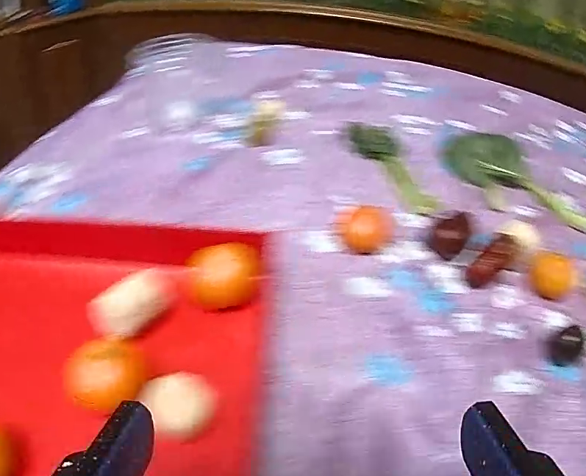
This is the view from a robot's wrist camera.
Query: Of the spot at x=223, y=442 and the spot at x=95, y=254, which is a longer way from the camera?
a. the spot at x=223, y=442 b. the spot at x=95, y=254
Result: b
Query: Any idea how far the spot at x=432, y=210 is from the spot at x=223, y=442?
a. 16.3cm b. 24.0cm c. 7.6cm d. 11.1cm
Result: b
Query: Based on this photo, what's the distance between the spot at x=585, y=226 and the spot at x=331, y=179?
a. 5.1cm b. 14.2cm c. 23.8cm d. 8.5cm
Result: c
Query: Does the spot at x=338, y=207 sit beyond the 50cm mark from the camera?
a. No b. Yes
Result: a
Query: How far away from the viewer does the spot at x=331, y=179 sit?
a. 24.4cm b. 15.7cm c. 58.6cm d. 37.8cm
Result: d
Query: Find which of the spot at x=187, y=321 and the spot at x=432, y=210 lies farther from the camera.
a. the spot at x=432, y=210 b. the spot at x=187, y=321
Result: a
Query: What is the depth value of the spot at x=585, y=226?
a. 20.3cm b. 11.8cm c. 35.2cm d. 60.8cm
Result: c
